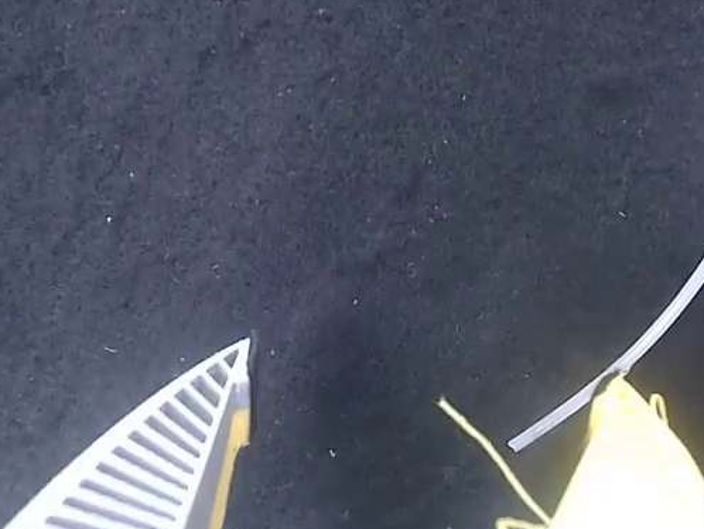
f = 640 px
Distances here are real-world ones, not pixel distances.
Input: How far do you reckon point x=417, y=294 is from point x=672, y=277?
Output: 6.7 centimetres.
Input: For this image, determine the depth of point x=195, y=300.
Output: 16.1 centimetres.
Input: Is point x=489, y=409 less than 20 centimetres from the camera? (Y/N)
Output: Y.
